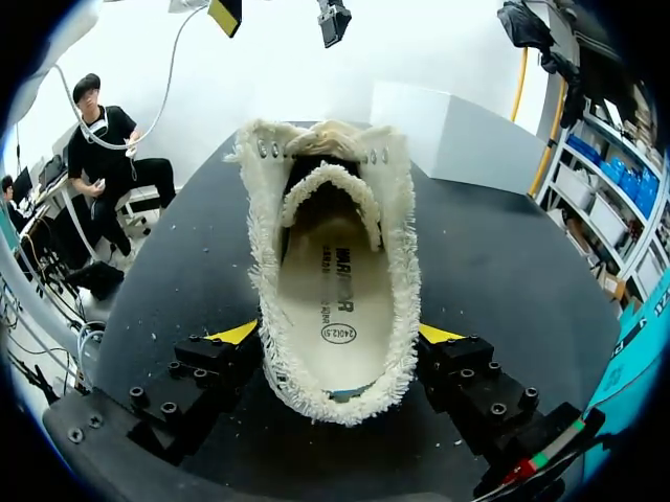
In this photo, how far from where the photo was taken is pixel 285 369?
0.238ft

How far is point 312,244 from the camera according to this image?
14.3 centimetres

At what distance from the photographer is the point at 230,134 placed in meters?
1.30

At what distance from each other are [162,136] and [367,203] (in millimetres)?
1924

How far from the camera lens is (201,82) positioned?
961 mm

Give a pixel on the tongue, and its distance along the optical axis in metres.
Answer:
[324,179], 0.108 metres

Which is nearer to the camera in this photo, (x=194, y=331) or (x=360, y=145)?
(x=194, y=331)

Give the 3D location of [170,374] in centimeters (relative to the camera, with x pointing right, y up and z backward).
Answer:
(-6.0, -4.6, -5.3)

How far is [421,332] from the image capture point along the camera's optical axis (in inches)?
3.59

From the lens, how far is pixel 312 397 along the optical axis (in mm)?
68

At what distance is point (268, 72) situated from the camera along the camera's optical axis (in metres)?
1.03

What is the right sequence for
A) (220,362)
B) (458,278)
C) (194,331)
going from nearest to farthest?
1. (220,362)
2. (194,331)
3. (458,278)

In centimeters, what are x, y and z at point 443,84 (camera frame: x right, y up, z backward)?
(75.0, 115.7, -110.1)

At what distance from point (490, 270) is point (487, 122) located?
0.25 m

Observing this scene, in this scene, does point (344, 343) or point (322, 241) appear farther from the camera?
point (322, 241)

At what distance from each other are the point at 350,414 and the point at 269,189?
0.11 meters

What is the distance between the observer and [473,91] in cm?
109.0

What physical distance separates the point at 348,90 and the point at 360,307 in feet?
4.96
